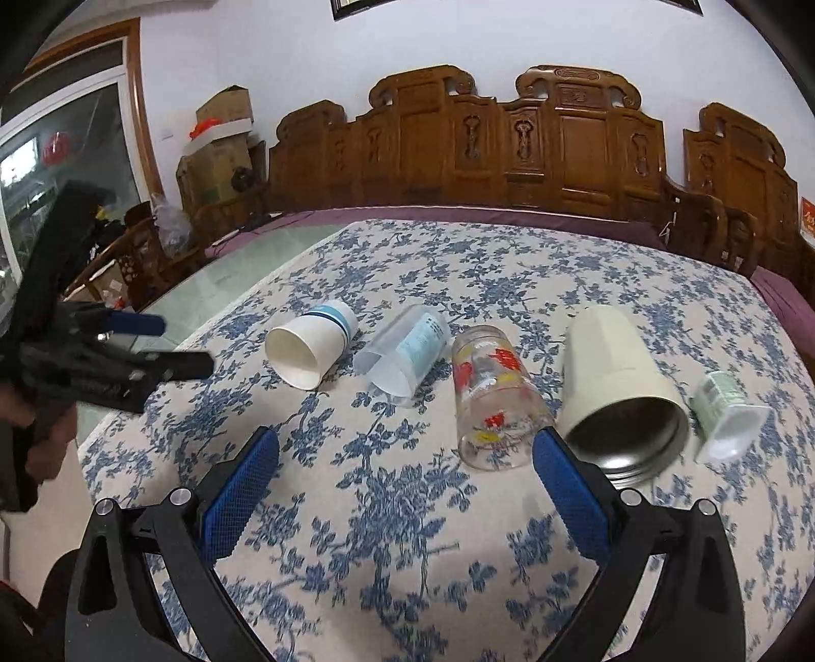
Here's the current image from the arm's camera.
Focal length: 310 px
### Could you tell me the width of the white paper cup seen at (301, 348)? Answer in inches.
Around 2.3 in across.

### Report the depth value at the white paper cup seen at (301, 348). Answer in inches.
It's about 11.4 in away.

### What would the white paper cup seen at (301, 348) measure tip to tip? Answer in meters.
I'd put the white paper cup seen at (301, 348) at 0.101 m.

